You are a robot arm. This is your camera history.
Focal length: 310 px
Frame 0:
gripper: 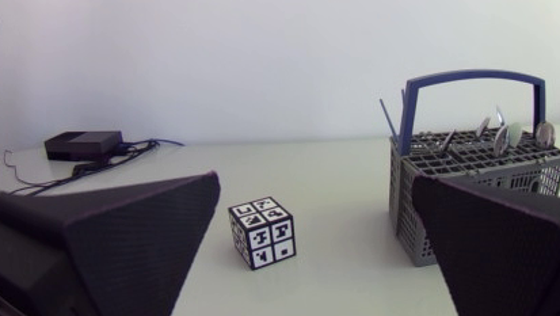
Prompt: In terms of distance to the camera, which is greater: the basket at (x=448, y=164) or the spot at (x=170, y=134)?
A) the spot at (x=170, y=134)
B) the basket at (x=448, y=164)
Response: A) the spot at (x=170, y=134)

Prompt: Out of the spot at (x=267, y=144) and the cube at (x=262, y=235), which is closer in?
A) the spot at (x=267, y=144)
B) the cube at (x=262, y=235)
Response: B) the cube at (x=262, y=235)

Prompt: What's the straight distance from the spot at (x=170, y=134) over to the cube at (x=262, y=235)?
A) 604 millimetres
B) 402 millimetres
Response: A) 604 millimetres

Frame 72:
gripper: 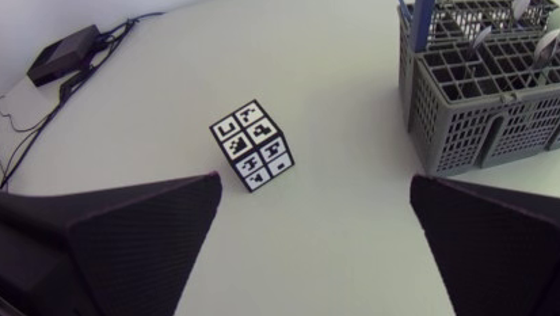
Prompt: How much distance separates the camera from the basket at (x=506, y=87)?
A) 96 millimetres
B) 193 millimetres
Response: B) 193 millimetres

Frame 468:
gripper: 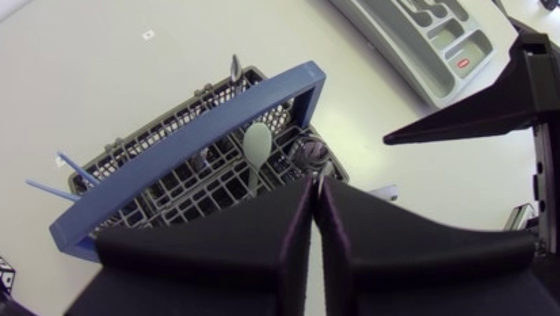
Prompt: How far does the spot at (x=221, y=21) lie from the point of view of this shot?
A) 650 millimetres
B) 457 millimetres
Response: B) 457 millimetres

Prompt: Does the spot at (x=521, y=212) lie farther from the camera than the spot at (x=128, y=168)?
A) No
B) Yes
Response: B) Yes

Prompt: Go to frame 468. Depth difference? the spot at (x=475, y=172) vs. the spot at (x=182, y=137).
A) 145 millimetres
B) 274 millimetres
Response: B) 274 millimetres

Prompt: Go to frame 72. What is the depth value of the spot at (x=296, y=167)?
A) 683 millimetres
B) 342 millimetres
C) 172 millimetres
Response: B) 342 millimetres

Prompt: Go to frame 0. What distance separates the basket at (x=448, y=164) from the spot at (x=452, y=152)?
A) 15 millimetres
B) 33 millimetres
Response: B) 33 millimetres

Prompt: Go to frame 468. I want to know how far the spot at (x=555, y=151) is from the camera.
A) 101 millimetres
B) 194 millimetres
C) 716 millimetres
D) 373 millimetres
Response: A) 101 millimetres

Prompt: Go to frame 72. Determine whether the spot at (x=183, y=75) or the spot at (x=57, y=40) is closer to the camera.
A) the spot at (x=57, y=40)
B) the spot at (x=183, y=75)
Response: B) the spot at (x=183, y=75)

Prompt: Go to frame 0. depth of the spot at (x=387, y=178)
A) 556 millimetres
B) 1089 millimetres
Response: A) 556 millimetres

